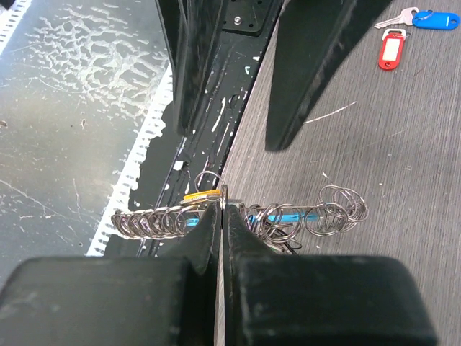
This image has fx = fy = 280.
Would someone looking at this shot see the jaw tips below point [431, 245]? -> no
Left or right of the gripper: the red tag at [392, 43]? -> right
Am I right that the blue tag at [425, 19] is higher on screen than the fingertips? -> yes
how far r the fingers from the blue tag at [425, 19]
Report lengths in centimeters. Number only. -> 37.0
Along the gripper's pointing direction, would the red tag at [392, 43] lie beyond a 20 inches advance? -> no
